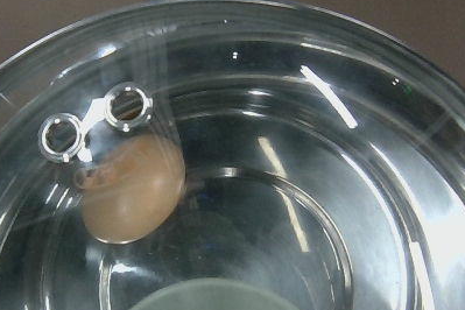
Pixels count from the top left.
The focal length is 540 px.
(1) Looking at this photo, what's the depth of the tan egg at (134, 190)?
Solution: Roughly 25.5 cm.
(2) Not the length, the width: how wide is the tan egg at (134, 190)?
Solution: Just about 5.7 cm.
